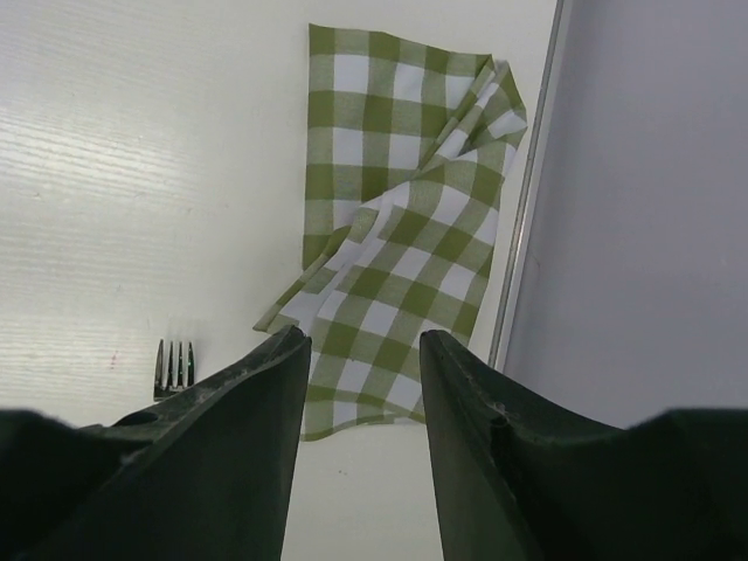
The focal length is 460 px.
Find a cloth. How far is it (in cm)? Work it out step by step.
Pixel: (416, 125)
Edges: (355, 424), (423, 46)
Apparent span = sqrt((423 - 355)**2 + (424 - 46)**2) = 384 px
True span ~ 29.5 cm
Distance from the camera = focal length * true span / apparent span = 460 * 29.5 / 384 = 35.3 cm
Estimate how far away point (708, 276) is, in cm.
28.7
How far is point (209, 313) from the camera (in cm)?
32.3
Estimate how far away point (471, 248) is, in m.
0.347
